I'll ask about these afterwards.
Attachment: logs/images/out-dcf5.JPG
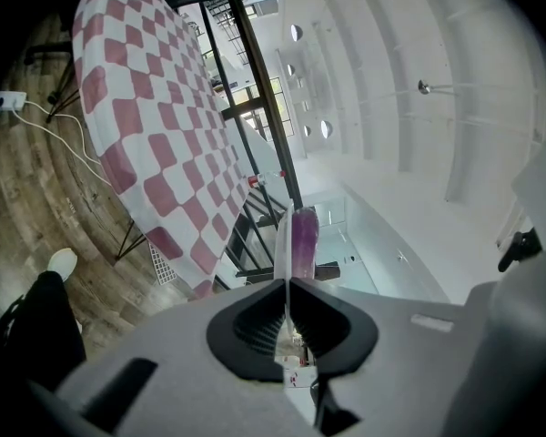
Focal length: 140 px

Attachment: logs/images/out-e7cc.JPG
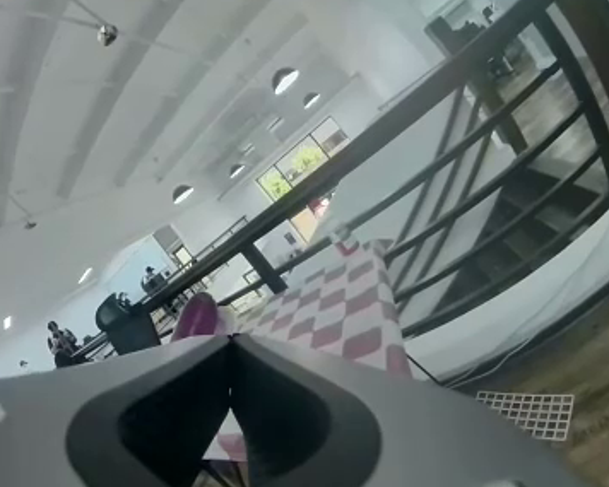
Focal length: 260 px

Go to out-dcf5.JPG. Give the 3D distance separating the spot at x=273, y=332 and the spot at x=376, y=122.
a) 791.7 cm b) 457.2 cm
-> b
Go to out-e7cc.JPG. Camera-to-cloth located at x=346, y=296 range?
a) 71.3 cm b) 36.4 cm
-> a
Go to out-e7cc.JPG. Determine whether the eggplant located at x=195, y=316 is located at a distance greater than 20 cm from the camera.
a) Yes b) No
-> a
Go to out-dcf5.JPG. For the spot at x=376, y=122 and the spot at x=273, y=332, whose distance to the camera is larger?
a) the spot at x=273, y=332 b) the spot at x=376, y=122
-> b
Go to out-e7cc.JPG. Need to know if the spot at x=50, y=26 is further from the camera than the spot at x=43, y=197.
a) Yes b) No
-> b
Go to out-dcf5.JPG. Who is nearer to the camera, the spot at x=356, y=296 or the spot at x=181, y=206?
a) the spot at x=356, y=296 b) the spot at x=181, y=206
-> a
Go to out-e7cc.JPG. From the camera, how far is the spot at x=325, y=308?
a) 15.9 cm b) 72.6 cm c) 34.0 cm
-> b
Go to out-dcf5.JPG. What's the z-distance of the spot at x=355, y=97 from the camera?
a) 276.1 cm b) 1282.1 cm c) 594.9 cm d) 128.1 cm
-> a
